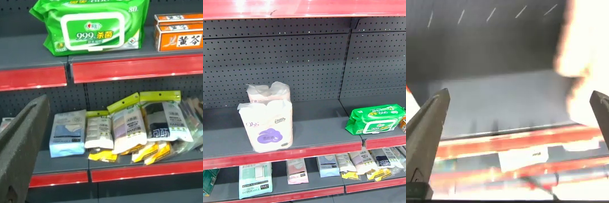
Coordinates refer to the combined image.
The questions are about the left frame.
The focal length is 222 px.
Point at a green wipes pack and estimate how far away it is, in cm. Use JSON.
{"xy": [92, 22], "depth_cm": 40.2}
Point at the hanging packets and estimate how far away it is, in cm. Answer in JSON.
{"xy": [129, 127], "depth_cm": 77.5}
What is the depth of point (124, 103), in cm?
86.8
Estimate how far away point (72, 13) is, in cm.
39.3
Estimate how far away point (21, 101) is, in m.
0.87
